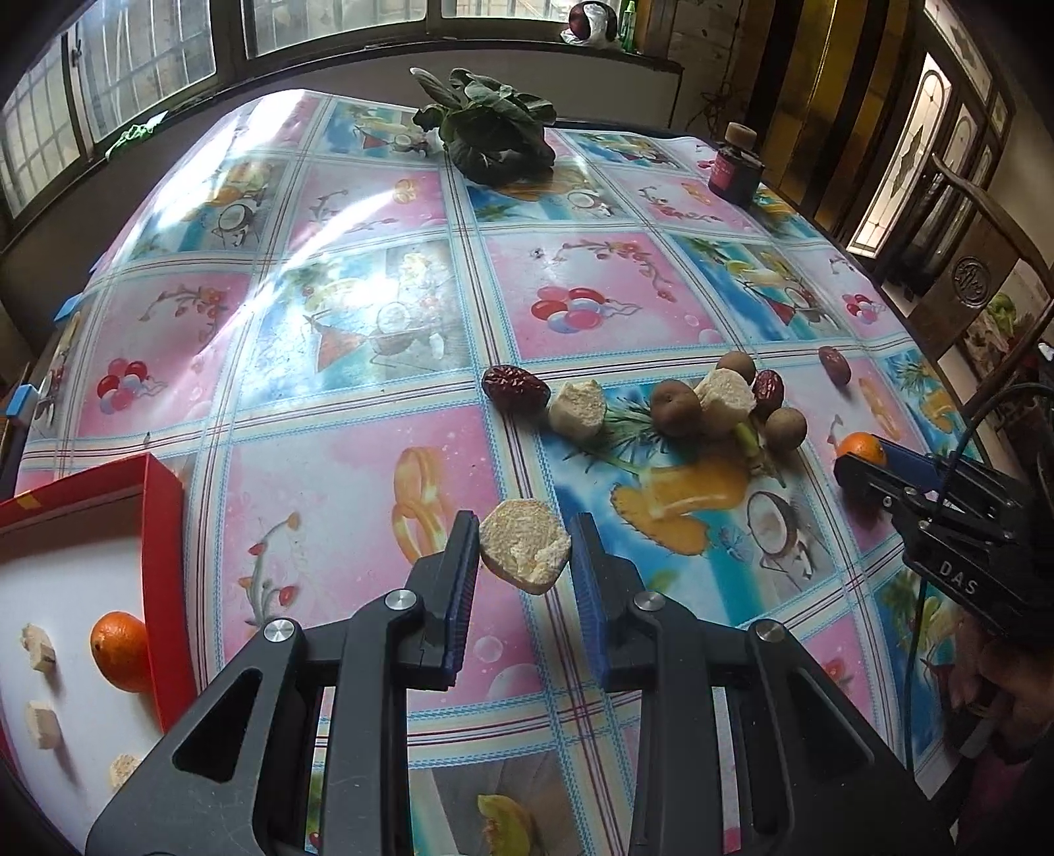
What's the actual width across the pale cut fruit chunk? Tell me briefly. The pale cut fruit chunk: about 2.7 centimetres.
Compare the depth of the dark jar and the pale cut fruit chunk; which is closer to the camera? Tell me briefly. It's the pale cut fruit chunk.
